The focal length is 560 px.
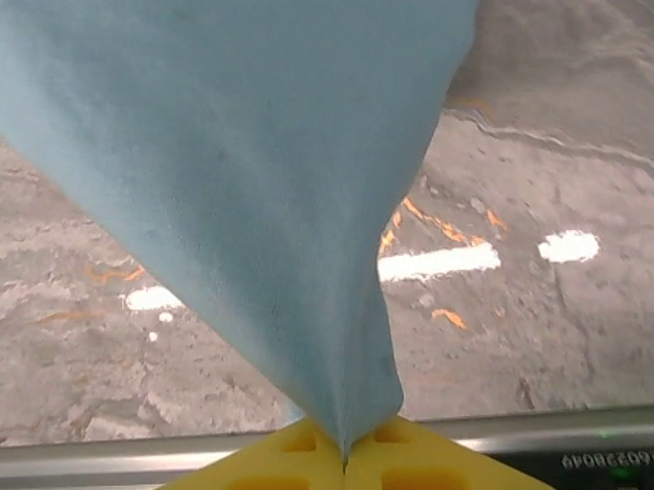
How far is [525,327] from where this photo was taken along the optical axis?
0.676 feet

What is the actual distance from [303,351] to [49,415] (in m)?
0.228

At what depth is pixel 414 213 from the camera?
19.9 cm

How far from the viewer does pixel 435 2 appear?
0.545 ft

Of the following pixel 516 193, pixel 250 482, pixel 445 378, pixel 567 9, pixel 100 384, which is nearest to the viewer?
pixel 250 482

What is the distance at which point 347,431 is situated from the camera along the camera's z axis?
80 mm

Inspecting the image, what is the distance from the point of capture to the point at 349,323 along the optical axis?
0.084 meters

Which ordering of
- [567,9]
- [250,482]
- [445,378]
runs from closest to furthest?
[250,482], [567,9], [445,378]

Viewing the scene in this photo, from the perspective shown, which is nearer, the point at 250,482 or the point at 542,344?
the point at 250,482

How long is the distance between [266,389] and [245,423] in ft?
0.070

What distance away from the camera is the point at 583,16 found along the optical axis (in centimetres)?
16.7

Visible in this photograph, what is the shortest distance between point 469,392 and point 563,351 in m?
0.039

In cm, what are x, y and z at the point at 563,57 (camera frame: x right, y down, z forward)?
(7.5, -6.0, 17.2)

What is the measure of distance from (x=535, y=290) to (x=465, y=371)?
0.140 feet

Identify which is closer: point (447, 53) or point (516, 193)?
point (447, 53)

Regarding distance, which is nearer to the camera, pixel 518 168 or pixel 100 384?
pixel 518 168

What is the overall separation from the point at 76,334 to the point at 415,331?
0.481ft

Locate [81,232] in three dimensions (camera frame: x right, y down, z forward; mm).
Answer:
(-99, -5, 225)

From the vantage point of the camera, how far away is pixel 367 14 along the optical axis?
0.161 meters

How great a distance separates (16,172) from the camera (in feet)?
0.725

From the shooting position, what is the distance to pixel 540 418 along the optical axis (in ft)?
0.716

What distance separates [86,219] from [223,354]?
0.078 metres

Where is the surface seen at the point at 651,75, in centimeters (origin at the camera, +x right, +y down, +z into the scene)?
(10.2, -5.3, 17.0)
